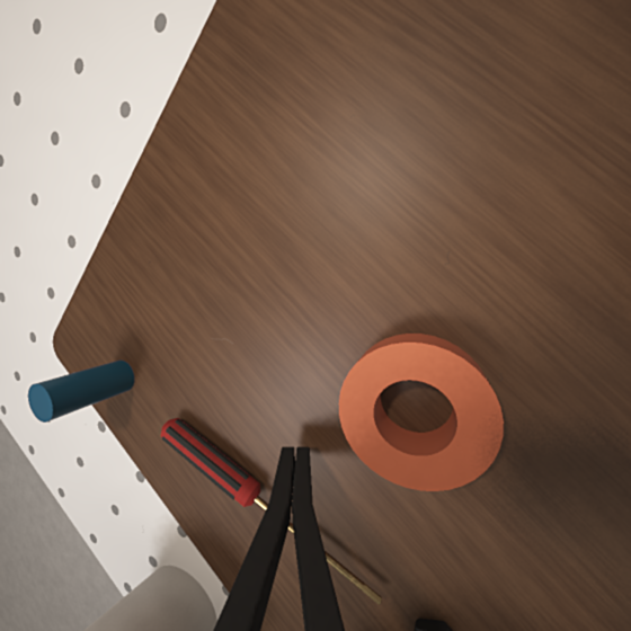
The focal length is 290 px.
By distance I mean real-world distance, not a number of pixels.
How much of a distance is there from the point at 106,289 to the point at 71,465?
167mm

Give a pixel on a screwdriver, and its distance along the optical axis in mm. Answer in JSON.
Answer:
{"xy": [232, 479], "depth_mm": 165}

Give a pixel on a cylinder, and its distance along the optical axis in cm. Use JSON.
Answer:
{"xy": [79, 390], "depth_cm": 17.0}

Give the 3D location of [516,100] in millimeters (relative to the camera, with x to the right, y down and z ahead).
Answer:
(74, -79, 107)

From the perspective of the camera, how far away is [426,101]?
11.8cm

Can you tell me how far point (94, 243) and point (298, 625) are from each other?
27.9 centimetres

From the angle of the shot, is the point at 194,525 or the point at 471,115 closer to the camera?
the point at 471,115

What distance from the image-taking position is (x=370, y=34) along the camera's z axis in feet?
0.399

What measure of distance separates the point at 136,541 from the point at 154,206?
0.828 feet

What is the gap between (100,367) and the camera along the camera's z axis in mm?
188

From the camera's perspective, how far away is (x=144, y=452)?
208mm

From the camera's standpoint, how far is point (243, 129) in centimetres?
14.8

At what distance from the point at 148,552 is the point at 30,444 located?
0.501ft

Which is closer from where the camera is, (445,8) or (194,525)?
(445,8)

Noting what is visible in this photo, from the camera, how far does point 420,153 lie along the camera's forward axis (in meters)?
0.121

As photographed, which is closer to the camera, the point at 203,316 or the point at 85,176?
the point at 203,316

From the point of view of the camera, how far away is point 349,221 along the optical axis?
0.442 feet

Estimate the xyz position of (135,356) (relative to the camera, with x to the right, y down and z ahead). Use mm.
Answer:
(-122, 28, 199)

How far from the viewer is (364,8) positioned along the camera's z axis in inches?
4.77
